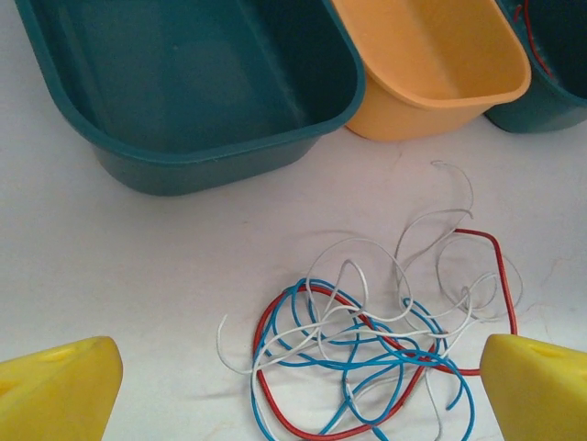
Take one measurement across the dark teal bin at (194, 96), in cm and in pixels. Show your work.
Physical size ≈ 15.0 cm
Edges: (53, 97), (361, 97)
Size in pixels = 361 - 53 = 308 px
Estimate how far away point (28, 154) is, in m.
0.196
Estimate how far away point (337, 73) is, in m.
0.226
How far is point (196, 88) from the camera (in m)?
0.245
